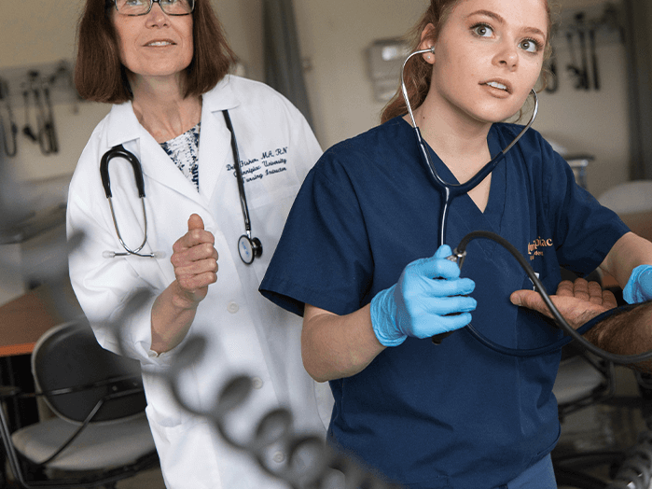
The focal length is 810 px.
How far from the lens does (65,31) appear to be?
5.77m

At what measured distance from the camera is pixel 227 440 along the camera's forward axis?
0.93 m

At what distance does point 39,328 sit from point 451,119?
1702 mm

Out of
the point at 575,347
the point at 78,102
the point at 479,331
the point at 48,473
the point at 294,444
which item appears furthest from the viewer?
the point at 78,102

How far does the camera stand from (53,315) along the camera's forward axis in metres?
2.57

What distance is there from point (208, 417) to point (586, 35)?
479 centimetres

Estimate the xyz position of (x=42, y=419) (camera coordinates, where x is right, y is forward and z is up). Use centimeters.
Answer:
(-119, 362, -74)

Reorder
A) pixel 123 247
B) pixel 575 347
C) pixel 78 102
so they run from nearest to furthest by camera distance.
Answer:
pixel 123 247 → pixel 575 347 → pixel 78 102

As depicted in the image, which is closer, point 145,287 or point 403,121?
point 403,121

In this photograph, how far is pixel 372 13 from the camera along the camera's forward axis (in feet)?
18.1

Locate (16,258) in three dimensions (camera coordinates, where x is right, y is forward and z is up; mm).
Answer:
(-798, 2203, -35)

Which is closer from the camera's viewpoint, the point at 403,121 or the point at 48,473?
the point at 403,121

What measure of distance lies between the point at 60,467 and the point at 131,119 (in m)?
1.05

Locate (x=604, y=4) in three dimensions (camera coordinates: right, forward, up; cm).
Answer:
(189, 525, 164)

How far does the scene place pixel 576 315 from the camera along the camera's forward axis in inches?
39.9

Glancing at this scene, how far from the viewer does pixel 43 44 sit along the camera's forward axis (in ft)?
19.0

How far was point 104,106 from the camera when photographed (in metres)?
5.63

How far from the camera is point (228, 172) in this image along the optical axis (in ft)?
4.83

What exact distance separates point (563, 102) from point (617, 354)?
16.1 feet

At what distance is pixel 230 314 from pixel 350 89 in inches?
172

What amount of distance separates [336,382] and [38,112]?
17.1 feet

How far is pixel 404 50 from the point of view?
4.26ft

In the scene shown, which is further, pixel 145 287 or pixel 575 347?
pixel 575 347
